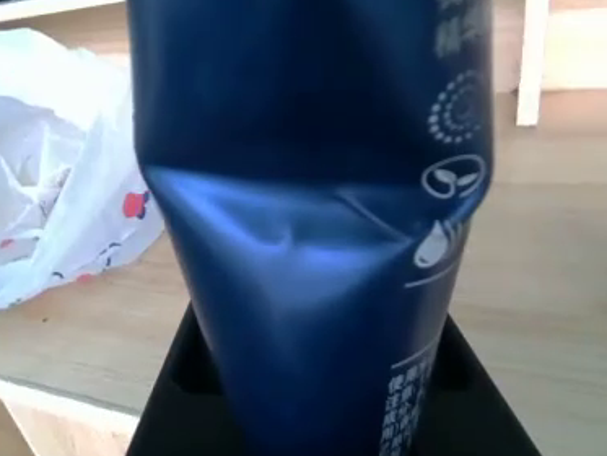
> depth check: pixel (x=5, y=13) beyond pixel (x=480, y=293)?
Yes
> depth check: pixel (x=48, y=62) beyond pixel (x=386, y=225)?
Yes
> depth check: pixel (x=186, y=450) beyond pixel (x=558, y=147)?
No
